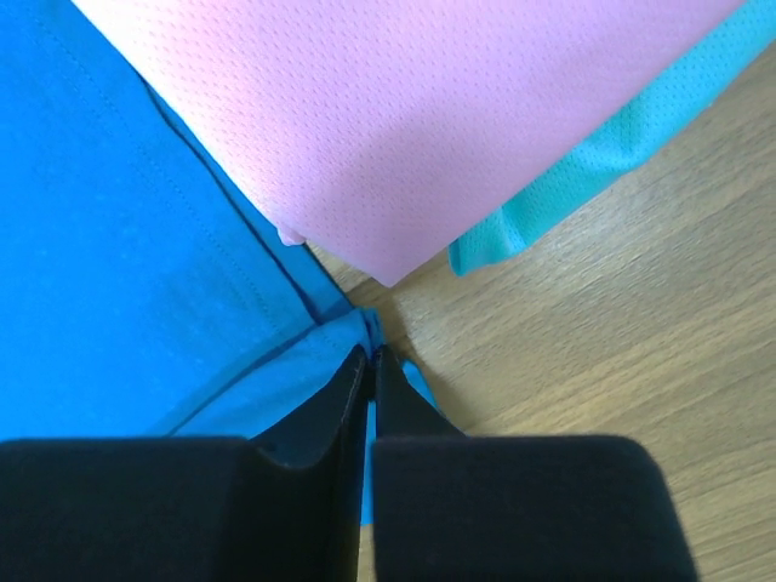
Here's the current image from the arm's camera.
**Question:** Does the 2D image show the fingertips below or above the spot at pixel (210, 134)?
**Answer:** below

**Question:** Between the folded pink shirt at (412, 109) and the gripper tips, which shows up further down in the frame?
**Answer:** the gripper tips

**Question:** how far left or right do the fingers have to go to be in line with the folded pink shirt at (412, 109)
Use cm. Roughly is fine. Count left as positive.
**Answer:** -1

